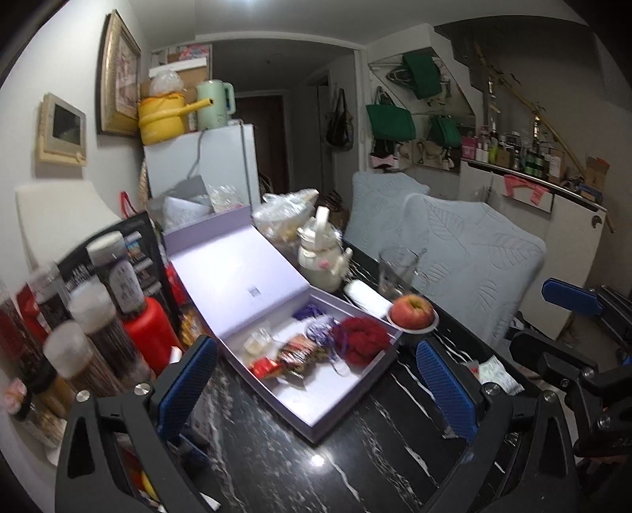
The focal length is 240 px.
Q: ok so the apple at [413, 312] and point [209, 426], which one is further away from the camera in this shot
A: The apple at [413, 312], by depth.
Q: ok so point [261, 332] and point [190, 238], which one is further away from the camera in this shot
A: Point [190, 238], by depth.
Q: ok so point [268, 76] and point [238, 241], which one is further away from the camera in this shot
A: Point [268, 76], by depth.
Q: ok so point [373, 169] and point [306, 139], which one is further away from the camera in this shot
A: Point [306, 139], by depth.
